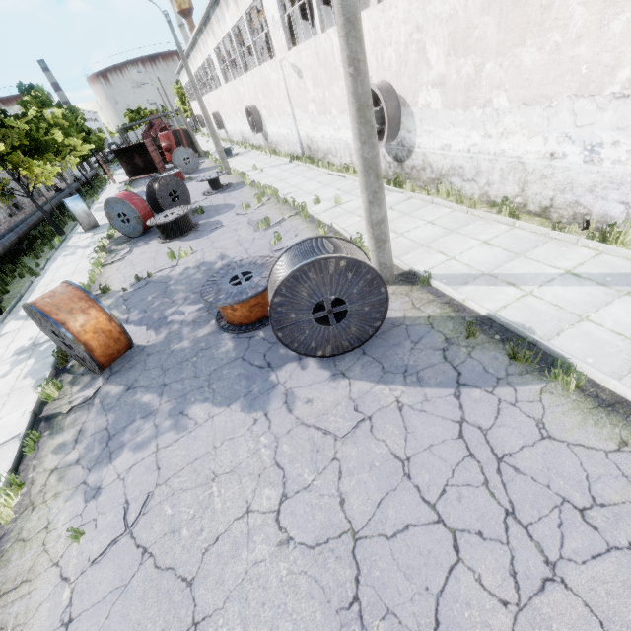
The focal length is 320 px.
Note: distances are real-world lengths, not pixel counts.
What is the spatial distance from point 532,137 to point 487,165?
1.42 meters

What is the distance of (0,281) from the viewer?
48.8 feet

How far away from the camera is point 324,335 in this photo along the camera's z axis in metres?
5.70

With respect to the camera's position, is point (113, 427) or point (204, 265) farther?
point (204, 265)

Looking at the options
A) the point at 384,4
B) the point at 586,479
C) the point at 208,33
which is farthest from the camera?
the point at 208,33

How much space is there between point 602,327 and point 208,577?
668 cm

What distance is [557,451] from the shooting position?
12.6ft

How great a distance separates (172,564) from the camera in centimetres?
394

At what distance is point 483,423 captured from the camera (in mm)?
4336

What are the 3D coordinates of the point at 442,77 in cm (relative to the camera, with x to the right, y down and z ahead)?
(354, -666, 882)

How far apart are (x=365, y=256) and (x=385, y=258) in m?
1.73

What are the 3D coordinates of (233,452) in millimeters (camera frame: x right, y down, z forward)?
(-1297, 2151, 4969)

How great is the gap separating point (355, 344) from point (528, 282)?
3731 mm

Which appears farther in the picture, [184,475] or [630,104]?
[630,104]

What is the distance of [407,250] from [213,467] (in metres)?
6.73

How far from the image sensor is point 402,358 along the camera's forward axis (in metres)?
5.59

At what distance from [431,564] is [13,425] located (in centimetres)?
842

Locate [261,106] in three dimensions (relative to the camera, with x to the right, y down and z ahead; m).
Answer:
(-4.02, -15.60, 23.61)

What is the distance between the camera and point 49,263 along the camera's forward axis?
1634 cm

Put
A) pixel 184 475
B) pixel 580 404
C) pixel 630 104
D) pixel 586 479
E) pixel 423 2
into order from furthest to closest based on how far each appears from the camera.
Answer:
pixel 423 2, pixel 630 104, pixel 184 475, pixel 580 404, pixel 586 479

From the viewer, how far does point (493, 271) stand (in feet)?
22.4

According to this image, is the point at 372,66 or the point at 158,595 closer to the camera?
the point at 158,595

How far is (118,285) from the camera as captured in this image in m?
11.6
